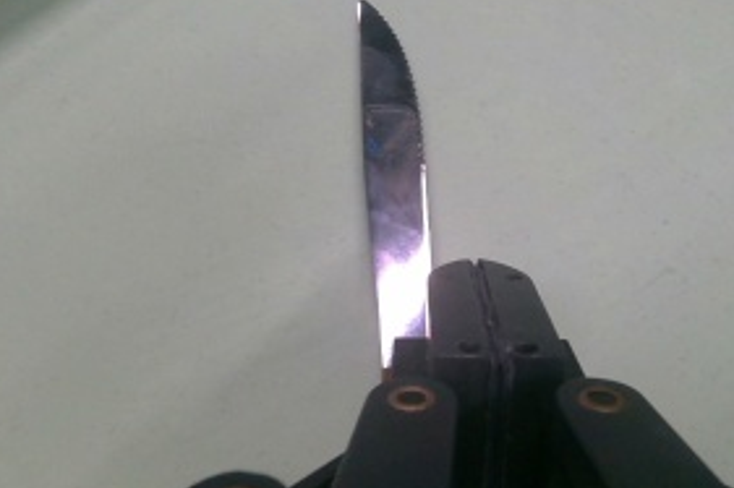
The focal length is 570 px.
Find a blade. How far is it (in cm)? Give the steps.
Position in the image: (390, 129)
Opposite edges: (367, 184), (425, 180)
Size in pixels = √((425 - 367)² + (184 - 180)²) = 58 px
Physical size ≈ 1.5 cm
Depth = focal length × physical size / size in pixels = 570 × 1.5 / 58 = 14.7 cm
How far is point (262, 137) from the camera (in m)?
0.146
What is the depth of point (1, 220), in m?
0.133
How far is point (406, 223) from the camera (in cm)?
14.0
